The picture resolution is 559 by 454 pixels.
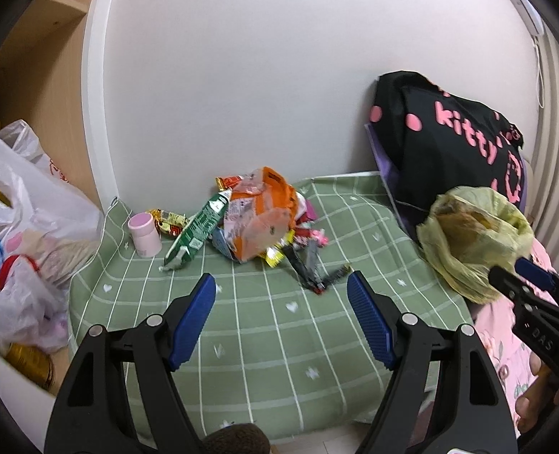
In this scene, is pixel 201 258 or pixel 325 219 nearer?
pixel 201 258

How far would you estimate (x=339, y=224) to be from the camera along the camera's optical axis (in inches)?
15.63

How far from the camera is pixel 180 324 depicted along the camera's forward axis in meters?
0.070

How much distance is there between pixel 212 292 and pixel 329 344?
7.46 inches

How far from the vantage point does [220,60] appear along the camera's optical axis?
11.54 inches

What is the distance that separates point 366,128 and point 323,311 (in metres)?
0.375

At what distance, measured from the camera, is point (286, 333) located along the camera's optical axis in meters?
0.247

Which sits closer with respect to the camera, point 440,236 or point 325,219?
point 440,236

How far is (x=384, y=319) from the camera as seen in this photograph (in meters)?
0.073

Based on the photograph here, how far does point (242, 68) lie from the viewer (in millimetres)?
312

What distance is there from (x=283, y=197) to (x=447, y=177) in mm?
361

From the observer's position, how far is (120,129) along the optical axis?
1.008ft

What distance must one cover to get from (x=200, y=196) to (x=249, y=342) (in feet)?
1.003

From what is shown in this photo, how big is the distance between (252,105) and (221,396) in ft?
1.434

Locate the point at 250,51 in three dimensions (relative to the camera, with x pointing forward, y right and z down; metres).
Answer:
(0.296, -0.051, -0.309)

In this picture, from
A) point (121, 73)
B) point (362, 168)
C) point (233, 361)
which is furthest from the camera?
point (362, 168)

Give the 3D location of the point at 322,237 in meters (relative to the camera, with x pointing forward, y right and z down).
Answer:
(0.385, 0.075, 0.018)

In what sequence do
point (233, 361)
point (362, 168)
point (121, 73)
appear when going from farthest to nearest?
point (362, 168) → point (121, 73) → point (233, 361)

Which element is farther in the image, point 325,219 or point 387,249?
point 325,219

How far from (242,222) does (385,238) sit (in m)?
0.248

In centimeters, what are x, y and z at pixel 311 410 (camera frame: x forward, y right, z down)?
(16.4, 3.3, 18.6)

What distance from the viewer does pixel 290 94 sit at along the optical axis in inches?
14.09

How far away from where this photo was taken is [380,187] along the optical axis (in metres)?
0.440
